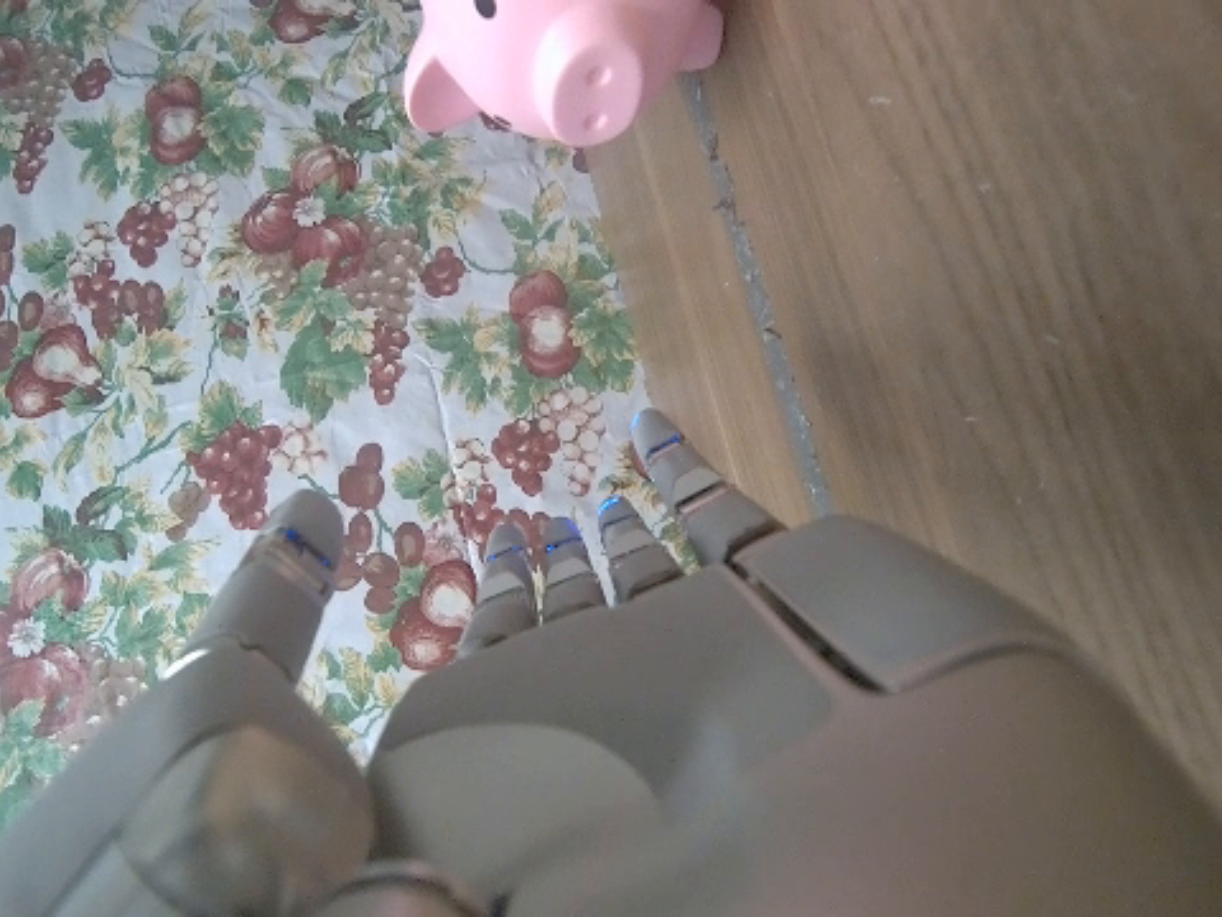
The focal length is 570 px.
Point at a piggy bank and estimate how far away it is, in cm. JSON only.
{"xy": [553, 64], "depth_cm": 18.4}
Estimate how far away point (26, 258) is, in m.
0.549
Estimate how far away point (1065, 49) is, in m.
0.106
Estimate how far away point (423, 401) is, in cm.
51.4
